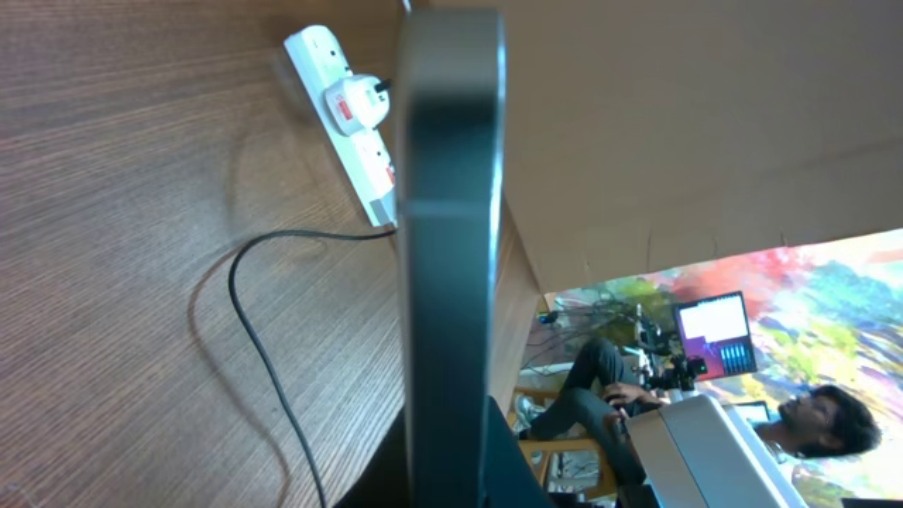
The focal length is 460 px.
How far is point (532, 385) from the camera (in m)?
2.249
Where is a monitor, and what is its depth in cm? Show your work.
Pixel: (713, 325)
Edges: (707, 297), (722, 375)
Span in the image = √((722 − 707)² + (375 − 297)²) = 79 px
True span ≈ 41.5 cm
Distance = focal length × true span ÷ span in the image = 460 × 41.5 ÷ 79 = 241.6 cm
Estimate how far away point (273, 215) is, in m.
0.379
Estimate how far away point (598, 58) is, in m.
0.699
